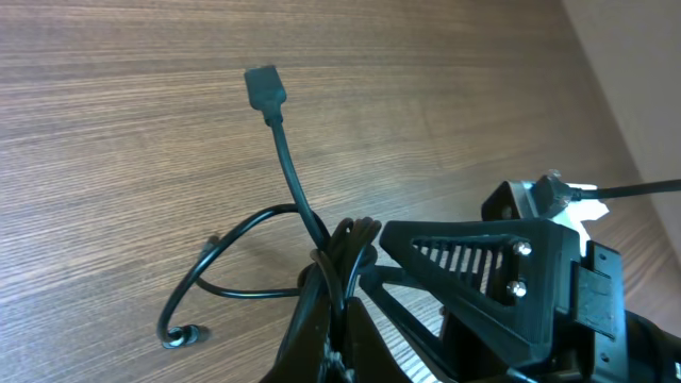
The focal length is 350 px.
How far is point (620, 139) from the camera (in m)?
0.64
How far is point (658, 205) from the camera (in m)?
0.62
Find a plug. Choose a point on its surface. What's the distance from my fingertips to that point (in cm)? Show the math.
Where the fingertips would meet: at (337, 314), depth ≈ 9.5 cm
Plug: at (275, 96), depth ≈ 12.6 cm
Forward = object depth - fingertip depth = 12.6 - 9.5 = 3.1 cm
Right of the fingertips ≈ -2.3 cm
Down from the fingertips ≈ -6.9 cm
Straight-line distance = sqrt(forward^2 + right^2 + down^2) = sqrt(3.1^2 + (-2.3)^2 + (-6.9)^2) = 7.9 cm
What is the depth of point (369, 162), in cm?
37.2
